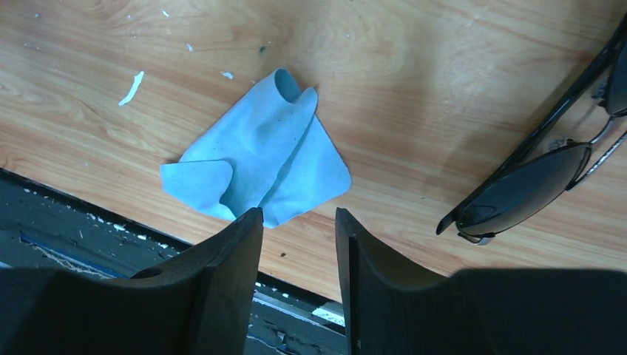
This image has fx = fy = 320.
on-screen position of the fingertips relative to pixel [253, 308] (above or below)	above
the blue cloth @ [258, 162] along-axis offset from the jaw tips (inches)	1.9
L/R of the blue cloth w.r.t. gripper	left
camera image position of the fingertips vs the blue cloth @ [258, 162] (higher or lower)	lower
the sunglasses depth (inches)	5.0
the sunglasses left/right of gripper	right
